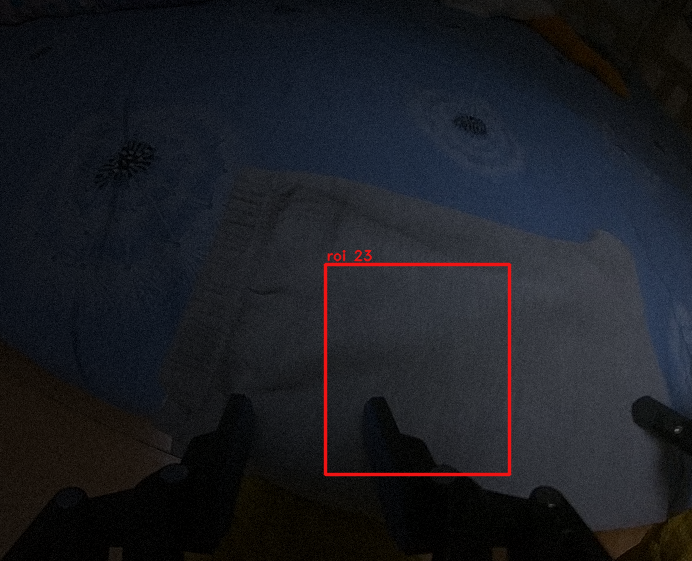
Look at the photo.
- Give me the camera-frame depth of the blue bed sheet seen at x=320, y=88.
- The blue bed sheet seen at x=320, y=88 has a depth from the camera of 30.2 cm.
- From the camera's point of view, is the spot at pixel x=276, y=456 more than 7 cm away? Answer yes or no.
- Yes.
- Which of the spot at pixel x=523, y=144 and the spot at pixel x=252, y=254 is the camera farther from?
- From the camera's viewpoint, the farther of the spot at pixel x=523, y=144 and the spot at pixel x=252, y=254 is the spot at pixel x=523, y=144.
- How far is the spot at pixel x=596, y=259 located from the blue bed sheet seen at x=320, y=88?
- Measured point to point, the spot at pixel x=596, y=259 and the blue bed sheet seen at x=320, y=88 are 27.7 cm apart.
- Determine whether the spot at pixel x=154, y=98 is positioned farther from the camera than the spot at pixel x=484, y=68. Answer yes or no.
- No.
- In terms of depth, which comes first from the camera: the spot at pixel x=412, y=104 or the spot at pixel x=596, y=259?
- In the comparison between the spot at pixel x=412, y=104 and the spot at pixel x=596, y=259, the closer to the camera is the spot at pixel x=596, y=259.
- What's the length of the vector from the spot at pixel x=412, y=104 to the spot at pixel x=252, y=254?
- The direct distance between the spot at pixel x=412, y=104 and the spot at pixel x=252, y=254 works out to 25.4 cm.
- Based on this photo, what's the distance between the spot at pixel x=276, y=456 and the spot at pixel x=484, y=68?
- From the spot at pixel x=276, y=456 to the spot at pixel x=484, y=68 it is 55.4 cm.
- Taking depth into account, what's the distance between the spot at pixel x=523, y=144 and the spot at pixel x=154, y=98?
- From the spot at pixel x=523, y=144 to the spot at pixel x=154, y=98 it is 36.6 cm.
